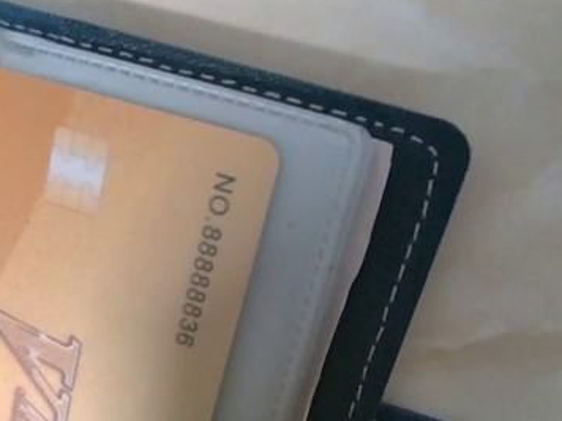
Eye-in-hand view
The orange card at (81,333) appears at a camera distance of 9 centimeters.
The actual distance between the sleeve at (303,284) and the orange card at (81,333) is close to 3 centimeters.
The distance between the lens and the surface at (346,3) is 9 centimeters.
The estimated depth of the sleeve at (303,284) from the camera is 8 centimeters.
